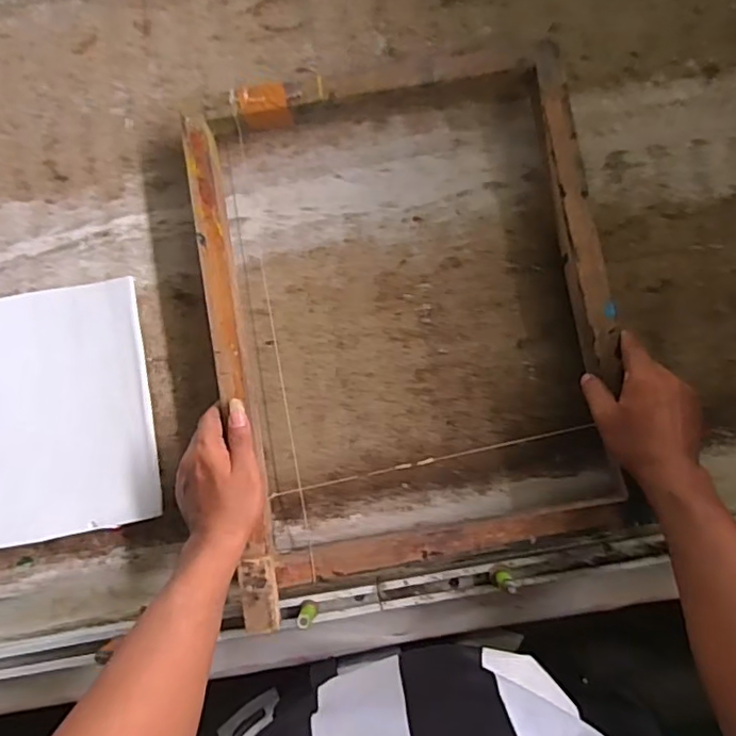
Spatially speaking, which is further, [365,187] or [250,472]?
[365,187]

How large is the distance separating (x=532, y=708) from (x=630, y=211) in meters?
0.508

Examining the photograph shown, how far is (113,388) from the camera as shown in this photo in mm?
623

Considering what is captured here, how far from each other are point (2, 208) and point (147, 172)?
0.166 meters

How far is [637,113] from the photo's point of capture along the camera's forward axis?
68.0 centimetres

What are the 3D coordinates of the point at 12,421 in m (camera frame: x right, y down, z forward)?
(-0.364, 0.054, 0.616)

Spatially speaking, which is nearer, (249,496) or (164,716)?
(164,716)

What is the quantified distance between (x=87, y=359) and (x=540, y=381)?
476 mm

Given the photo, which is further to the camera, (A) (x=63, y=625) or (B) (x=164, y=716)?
(A) (x=63, y=625)

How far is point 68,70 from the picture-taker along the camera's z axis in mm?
680

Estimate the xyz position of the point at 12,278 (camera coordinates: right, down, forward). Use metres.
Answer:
(-0.390, -0.098, 0.660)

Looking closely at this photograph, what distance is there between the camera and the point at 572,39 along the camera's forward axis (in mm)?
660

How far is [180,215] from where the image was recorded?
0.672 m

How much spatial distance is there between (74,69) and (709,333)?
766mm

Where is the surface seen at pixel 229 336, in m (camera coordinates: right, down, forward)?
(-0.138, -0.032, 0.599)

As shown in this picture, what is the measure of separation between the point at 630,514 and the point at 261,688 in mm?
420

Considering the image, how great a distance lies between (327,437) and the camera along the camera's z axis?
63.8cm

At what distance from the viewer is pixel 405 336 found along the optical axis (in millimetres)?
645

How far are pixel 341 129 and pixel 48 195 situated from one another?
337mm

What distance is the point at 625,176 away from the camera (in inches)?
25.98

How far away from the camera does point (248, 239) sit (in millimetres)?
661

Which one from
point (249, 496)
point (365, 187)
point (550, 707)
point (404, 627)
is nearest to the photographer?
point (550, 707)

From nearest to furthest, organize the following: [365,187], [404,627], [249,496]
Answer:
[249,496] < [404,627] < [365,187]
